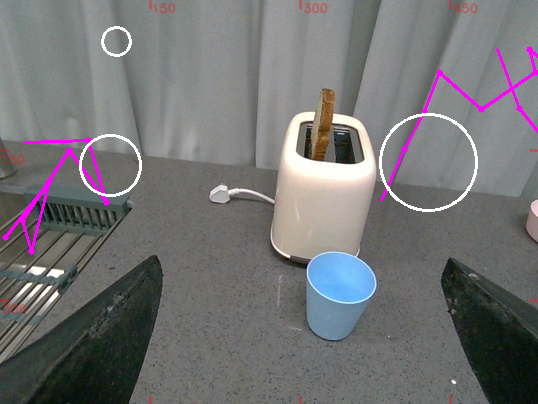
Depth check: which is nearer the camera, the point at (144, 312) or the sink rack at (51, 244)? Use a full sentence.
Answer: Between the point at (144, 312) and the sink rack at (51, 244), the one that comes first in depth is the point at (144, 312).
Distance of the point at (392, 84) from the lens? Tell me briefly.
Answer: The depth of the point at (392, 84) is 61.1 centimetres.
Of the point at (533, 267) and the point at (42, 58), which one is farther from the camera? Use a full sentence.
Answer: When the point at (42, 58) and the point at (533, 267) are compared by camera distance, the farther is the point at (42, 58).
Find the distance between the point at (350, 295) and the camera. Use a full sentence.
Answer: In this image, the depth of the point at (350, 295) is roughly 41.7 centimetres.
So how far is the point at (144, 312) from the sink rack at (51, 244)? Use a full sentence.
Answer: Measured in 3D, the distance from the point at (144, 312) to the sink rack at (51, 244) is 62.1 centimetres.
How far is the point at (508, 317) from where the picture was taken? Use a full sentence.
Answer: The range from the camera to the point at (508, 317) is 7.4 centimetres.
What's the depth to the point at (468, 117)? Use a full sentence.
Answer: The distance between the lens and the point at (468, 117) is 63.2 centimetres.
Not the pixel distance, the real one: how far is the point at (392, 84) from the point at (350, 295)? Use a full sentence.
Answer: From the point at (392, 84) to the point at (350, 295) it is 40.6 centimetres.
